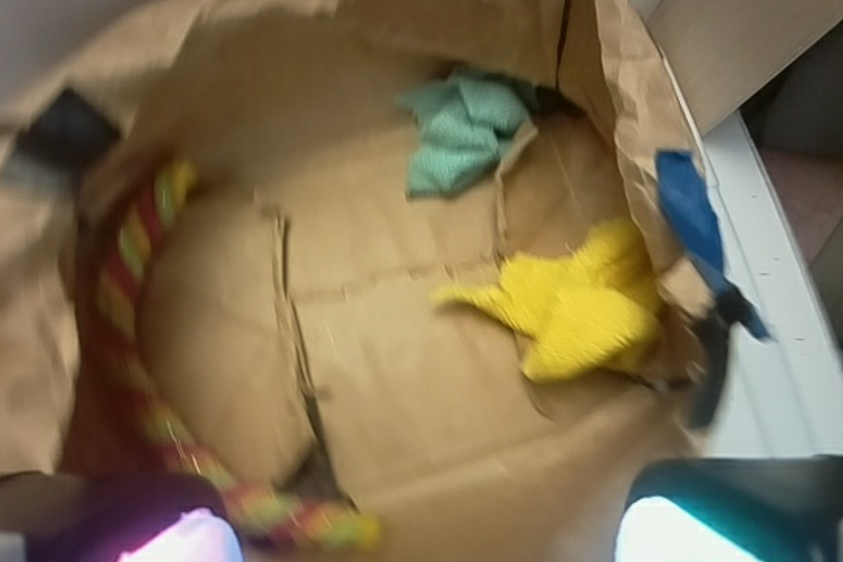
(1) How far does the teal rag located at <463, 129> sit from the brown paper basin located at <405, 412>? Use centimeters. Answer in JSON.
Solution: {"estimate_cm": 13.4}
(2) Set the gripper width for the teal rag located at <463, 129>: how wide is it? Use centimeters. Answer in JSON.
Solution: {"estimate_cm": 4.8}
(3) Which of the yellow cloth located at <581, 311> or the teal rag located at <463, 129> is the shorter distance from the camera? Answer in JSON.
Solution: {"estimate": "yellow cloth"}
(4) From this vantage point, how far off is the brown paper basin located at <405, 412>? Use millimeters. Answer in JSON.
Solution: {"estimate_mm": 240}
